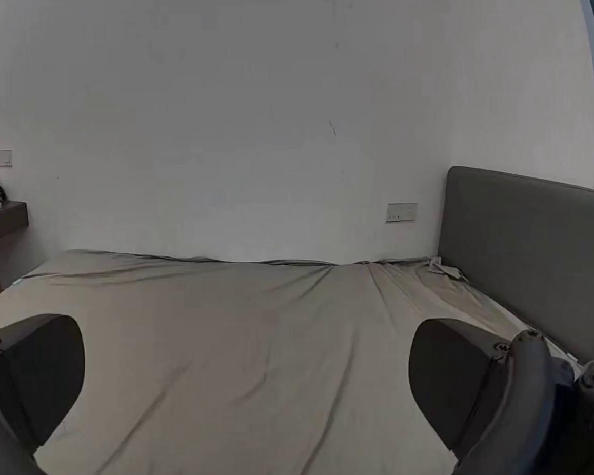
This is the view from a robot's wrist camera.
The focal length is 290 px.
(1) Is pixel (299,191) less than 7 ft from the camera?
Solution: Yes
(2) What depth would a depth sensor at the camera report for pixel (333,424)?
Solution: The camera is 1.9 ft from pixel (333,424).
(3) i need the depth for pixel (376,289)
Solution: That's 4.0 ft.
